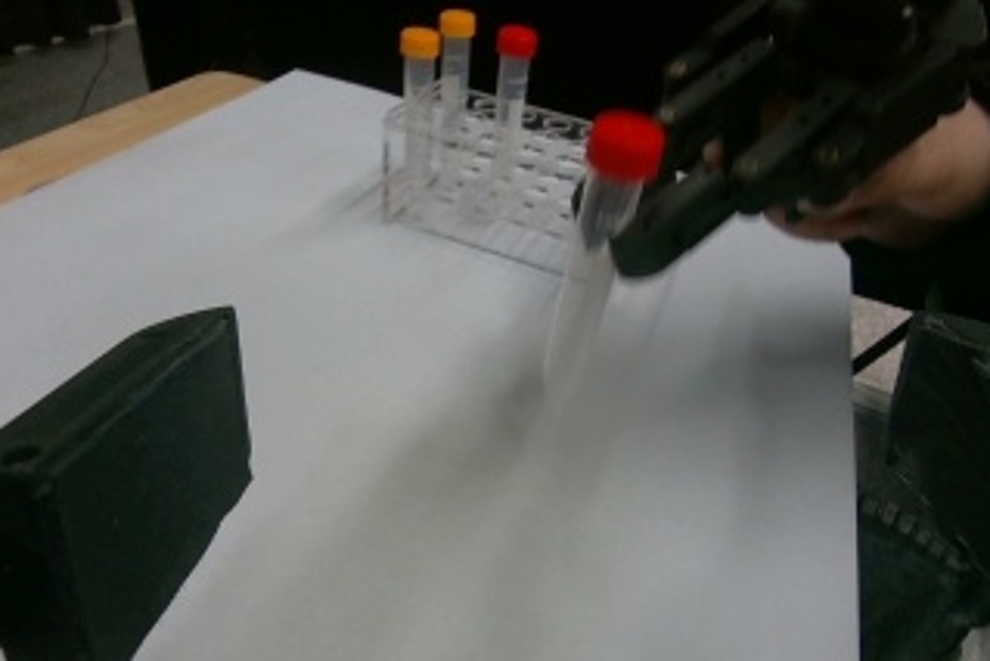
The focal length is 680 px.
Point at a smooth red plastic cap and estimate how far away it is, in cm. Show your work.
Pixel: (628, 138)
Endpoints: (591, 138), (661, 152)
Size in pixels = √((661 - 591)² + (152 - 138)²) = 71 px
Real size ≈ 2.0 cm
Depth = focal length × real size / size in pixels = 680 × 2.0 / 71 = 19.2 cm
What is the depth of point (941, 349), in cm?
7.9
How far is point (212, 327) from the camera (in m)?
0.080
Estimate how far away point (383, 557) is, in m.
0.253
